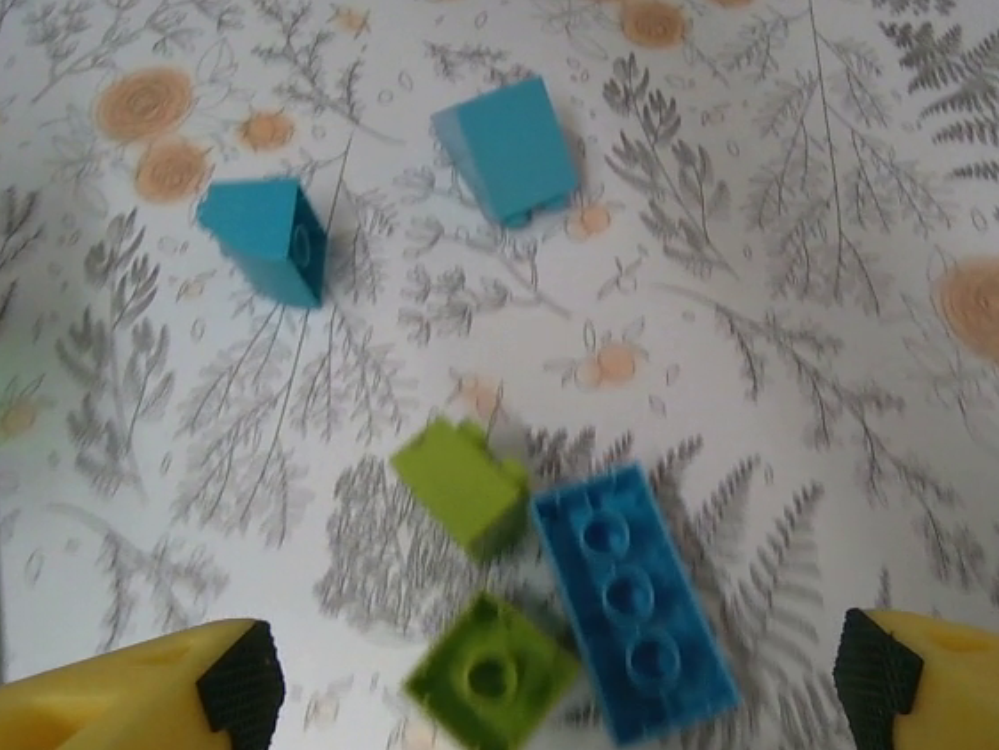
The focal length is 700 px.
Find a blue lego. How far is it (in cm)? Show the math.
Position in the image: (646, 642)
Edge pixels: (589, 479), (680, 728)
Apparent span = √((680 − 589)² + (728 − 479)²) = 265 px
Real span ≈ 6.3 cm
Depth = focal length × real span / apparent span = 700 × 6.3 / 265 = 16.6 cm
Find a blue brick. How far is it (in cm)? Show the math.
Position in the image: (263, 223)
Edge pixels: (262, 180), (262, 294)
Apparent span = 294 − 180 = 114 px
Real span ≈ 3.7 cm
Depth = focal length × real span / apparent span = 700 × 3.7 / 114 = 22.7 cm
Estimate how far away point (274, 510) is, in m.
0.207
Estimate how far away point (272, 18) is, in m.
0.299
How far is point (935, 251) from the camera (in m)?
0.240
